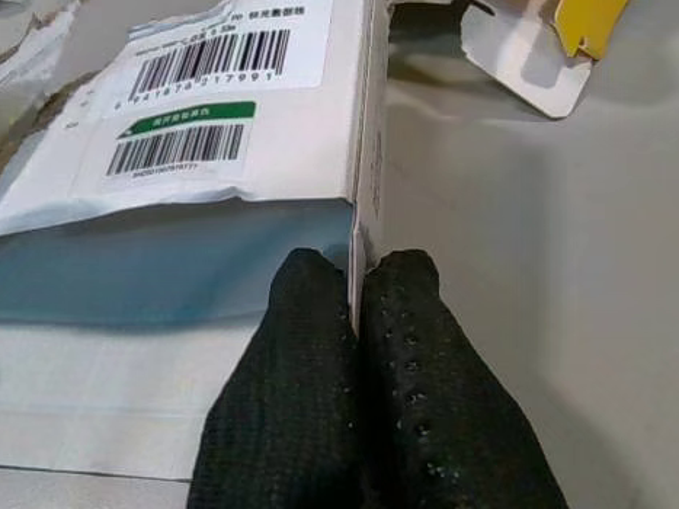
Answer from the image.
how about the white box at x=233, y=117, is it farther than 79 millimetres from the camera yes
For this image, determine the depth of the spot at x=566, y=186. Give it in mm. Number only. 129
Can you tell if the spot at x=44, y=140 is closer to the camera than the spot at x=512, y=403? no
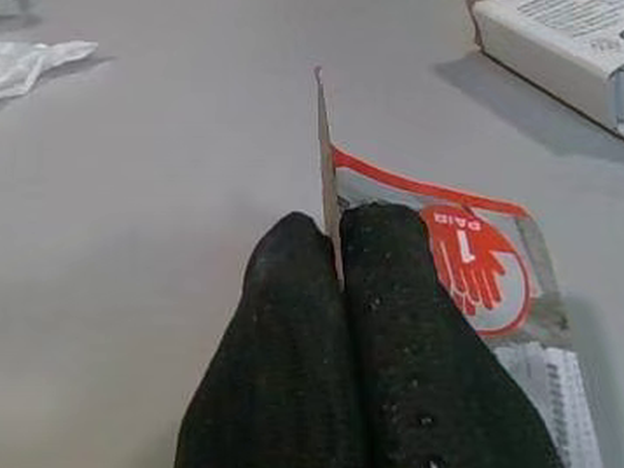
how about the spot at x=425, y=91, is it farther than 100 millimetres from the camera yes
For this image, determine the depth of the spot at x=144, y=98. Give it in mm. Number only. 267
Can you tell if the spot at x=374, y=187 is closer to the camera than the spot at x=280, y=138? yes
